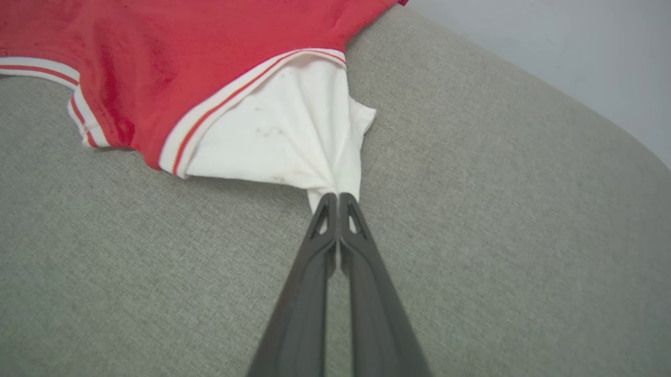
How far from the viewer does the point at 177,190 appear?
0.159 meters

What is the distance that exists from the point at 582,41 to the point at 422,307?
47.6 cm

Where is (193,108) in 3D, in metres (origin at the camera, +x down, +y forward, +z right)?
(-0.046, 0.156, -0.086)

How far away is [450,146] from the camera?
203 mm

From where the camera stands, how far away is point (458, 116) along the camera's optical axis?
0.722 ft

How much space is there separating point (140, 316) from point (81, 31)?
8.66 inches

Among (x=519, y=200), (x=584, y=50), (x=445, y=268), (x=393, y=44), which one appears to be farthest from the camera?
(x=584, y=50)

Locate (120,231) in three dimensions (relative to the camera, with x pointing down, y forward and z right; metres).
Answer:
(0.028, 0.147, -0.126)

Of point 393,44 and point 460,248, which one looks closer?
point 460,248

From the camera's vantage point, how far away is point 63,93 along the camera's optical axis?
0.176 metres

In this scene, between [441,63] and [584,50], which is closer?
[441,63]

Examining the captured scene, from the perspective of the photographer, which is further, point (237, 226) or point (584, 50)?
point (584, 50)

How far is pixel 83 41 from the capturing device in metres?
0.187

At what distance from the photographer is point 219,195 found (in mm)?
160

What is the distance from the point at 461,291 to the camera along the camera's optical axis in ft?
0.519

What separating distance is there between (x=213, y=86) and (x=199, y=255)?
0.109 metres

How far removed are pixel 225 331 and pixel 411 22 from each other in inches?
13.09

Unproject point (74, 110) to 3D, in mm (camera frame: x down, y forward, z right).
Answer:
(-49, 163, -172)

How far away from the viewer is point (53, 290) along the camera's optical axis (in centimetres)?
13.4

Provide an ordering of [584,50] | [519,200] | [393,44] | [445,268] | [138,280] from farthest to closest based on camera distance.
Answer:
[584,50], [393,44], [519,200], [445,268], [138,280]

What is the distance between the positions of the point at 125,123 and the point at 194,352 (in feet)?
0.484

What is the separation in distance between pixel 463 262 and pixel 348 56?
7.54 inches

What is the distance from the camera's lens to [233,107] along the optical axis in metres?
0.157
